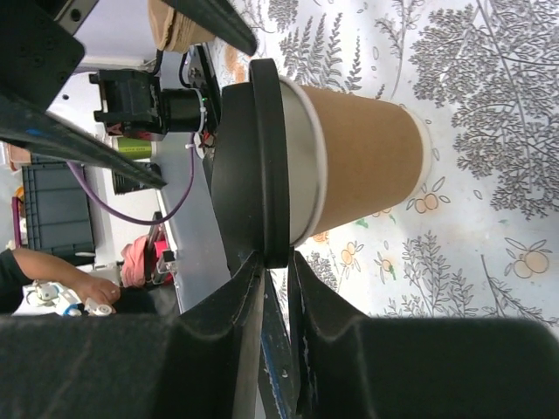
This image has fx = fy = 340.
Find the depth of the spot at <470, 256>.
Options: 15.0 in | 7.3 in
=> 7.3 in
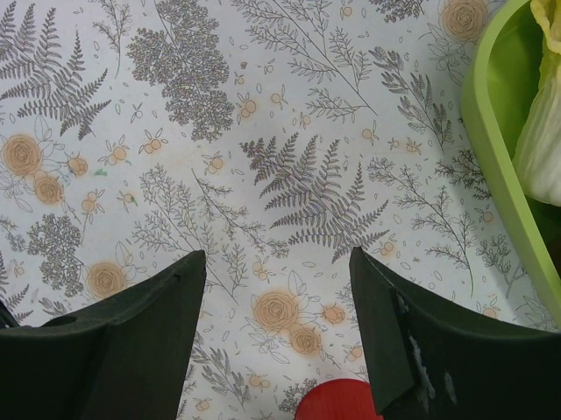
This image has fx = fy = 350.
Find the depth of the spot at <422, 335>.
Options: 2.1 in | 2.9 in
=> 2.9 in
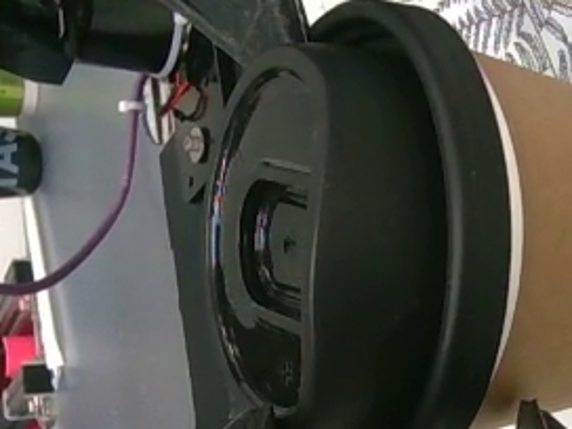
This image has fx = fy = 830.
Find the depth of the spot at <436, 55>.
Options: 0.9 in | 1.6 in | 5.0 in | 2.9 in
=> 5.0 in
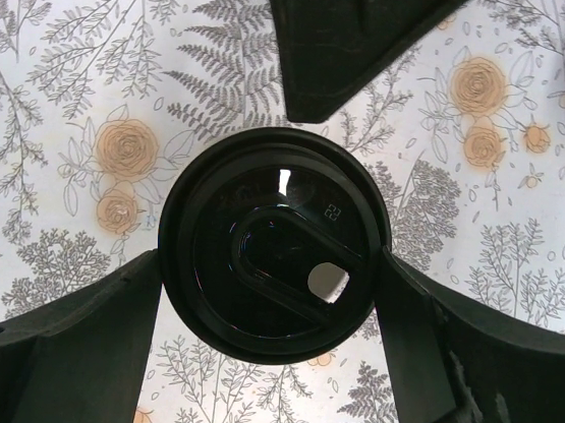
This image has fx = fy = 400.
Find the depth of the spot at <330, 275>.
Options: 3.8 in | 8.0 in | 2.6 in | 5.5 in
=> 5.5 in
